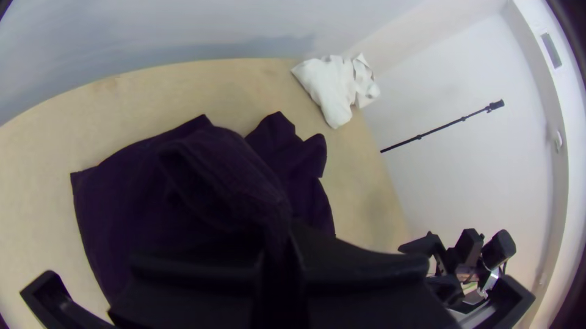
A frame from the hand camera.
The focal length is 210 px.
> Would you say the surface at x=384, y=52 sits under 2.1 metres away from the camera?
Yes
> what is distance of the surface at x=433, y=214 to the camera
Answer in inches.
I'd say 59.1 inches.
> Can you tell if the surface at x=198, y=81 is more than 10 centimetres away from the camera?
Yes
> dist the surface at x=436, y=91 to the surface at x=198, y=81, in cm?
I'd say 175.3 centimetres.
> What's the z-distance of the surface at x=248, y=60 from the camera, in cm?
Roughly 37.7 centimetres.
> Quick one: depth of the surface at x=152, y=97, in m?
Looks like 0.244 metres.
